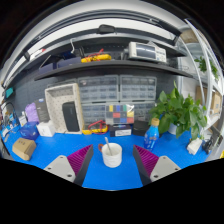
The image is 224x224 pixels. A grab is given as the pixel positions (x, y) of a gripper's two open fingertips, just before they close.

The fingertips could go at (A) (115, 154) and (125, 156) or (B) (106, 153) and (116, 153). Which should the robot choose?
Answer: A

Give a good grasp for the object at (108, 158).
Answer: [[101, 154], [122, 152]]

